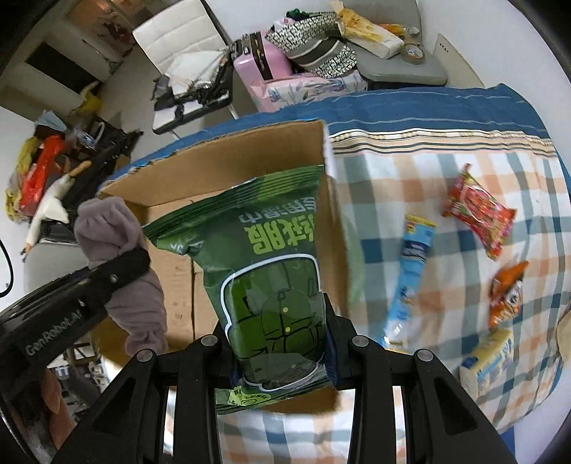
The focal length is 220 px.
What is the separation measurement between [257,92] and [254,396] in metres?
0.994

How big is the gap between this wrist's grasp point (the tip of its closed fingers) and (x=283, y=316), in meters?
0.052

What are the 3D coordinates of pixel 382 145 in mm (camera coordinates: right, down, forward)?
(135, -132, 258)

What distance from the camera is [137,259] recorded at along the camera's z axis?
13.4 cm

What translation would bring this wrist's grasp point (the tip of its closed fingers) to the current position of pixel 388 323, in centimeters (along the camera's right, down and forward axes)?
(12.0, 5.8, 9.3)

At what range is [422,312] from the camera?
222 mm

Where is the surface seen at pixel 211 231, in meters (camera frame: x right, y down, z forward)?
(-0.025, -0.004, 0.075)

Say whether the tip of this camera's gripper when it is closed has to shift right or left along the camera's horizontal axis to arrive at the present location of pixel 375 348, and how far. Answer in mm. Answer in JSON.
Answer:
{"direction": "right", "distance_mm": 33}

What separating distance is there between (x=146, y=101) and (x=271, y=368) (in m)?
2.456

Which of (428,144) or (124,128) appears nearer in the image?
(428,144)

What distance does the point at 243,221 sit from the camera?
76 mm

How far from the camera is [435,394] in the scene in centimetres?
4.4

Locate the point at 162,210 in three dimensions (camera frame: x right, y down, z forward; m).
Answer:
(-0.202, -0.054, 0.326)

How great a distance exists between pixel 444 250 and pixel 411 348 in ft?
0.426

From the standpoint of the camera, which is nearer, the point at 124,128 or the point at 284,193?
the point at 284,193

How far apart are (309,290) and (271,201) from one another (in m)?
0.036

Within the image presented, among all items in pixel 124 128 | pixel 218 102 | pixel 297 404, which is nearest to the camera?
pixel 297 404

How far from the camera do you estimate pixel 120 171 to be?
0.389m

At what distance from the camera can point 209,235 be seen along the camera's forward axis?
2.93 inches

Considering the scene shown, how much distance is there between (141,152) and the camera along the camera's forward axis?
1.397 meters

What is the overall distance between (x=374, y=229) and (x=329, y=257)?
0.065 metres

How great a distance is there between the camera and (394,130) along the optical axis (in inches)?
10.11

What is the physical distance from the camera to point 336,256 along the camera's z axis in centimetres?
25.2

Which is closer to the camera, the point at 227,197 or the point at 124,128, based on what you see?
the point at 227,197

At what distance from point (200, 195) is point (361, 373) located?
310 millimetres

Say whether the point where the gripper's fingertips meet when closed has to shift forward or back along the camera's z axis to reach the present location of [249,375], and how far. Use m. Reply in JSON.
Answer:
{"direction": "back", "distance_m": 0.052}

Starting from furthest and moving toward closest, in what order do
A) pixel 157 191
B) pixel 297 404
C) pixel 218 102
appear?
pixel 218 102
pixel 157 191
pixel 297 404
